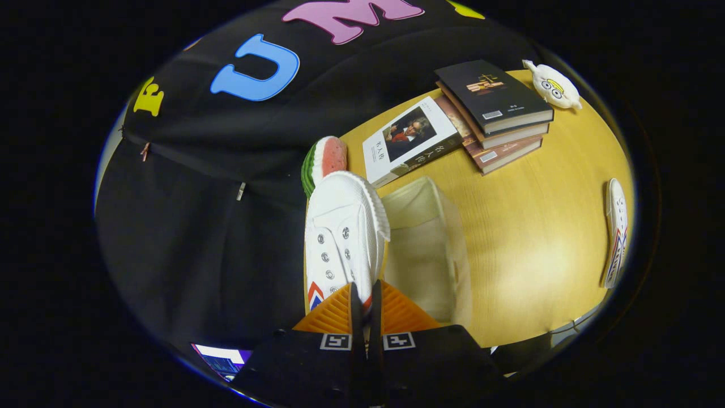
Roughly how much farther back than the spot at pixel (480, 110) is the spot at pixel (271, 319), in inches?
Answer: Approx. 21.5 in.
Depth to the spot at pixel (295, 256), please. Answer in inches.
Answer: Approx. 40.9 in.
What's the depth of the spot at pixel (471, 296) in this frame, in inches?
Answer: Approx. 11.1 in.
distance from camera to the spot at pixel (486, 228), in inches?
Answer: Approx. 12.1 in.
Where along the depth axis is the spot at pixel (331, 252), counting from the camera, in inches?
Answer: Approx. 6.0 in.
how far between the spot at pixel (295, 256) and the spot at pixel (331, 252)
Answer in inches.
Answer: Approx. 40.0 in.
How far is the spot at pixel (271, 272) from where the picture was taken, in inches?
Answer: Approx. 35.8 in.
